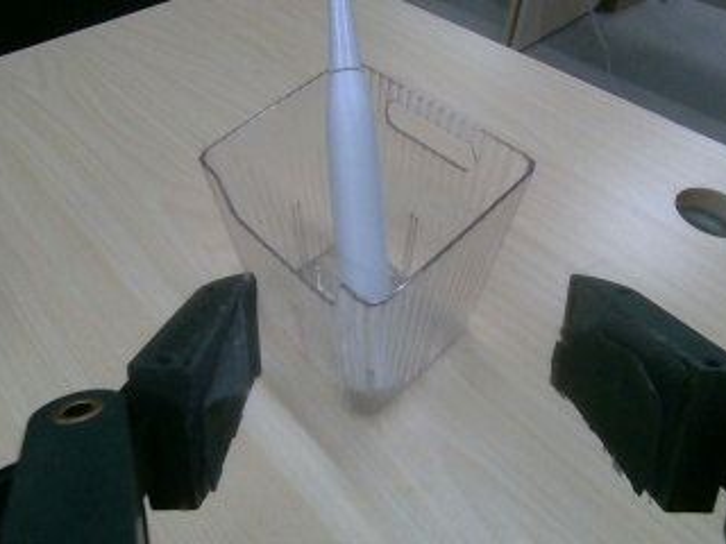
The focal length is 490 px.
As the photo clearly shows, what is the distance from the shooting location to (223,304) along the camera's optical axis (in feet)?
0.269

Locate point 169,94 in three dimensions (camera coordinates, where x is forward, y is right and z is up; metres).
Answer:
(0.422, -0.166, 0.153)

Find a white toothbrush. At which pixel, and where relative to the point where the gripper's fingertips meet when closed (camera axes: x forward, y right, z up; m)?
(357, 193), offset (0.105, -0.012, 0.041)

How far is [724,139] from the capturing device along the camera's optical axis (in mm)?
1319

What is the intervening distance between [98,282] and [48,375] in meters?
0.062

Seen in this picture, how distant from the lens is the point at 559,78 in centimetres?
44.1

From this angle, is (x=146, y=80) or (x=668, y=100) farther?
(x=668, y=100)

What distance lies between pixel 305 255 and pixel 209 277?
0.196 feet

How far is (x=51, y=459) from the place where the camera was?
5.5 cm

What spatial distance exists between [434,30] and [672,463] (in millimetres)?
504

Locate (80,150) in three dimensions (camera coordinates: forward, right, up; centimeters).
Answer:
(37.5, -21.5, 9.3)

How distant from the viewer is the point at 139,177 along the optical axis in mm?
356

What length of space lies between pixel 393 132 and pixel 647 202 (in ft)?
0.699

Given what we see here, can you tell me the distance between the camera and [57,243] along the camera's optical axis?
0.317m

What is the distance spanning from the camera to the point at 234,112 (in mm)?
406

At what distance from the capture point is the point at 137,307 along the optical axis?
0.287 metres

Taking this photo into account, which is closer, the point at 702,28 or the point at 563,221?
the point at 563,221

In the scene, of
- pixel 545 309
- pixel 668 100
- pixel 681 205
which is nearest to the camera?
pixel 545 309

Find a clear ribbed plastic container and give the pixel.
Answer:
(452, 227)
